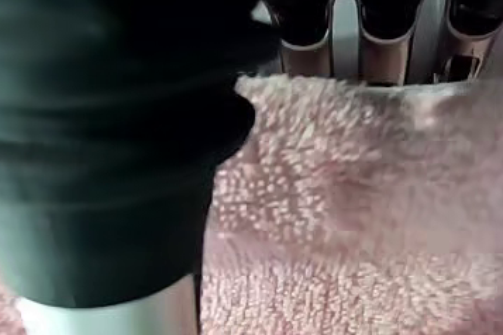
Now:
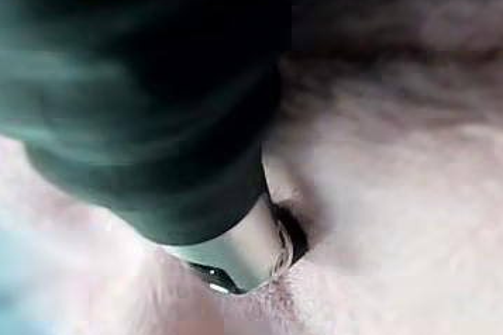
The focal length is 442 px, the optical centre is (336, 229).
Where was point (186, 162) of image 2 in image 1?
moved
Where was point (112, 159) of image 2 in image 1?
moved
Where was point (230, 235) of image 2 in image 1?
moved
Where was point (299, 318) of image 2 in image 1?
out of view
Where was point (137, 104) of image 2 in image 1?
on the gripper
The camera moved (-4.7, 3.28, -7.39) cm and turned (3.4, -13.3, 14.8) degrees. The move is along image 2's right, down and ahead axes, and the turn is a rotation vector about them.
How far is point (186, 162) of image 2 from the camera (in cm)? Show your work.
Same point in image 1: it moved, so can't triangulate
Estimated depth ≈ 7.8 cm
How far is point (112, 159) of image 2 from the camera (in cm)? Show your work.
Same point in image 1: it moved, so can't triangulate
Estimated depth ≈ 7.4 cm
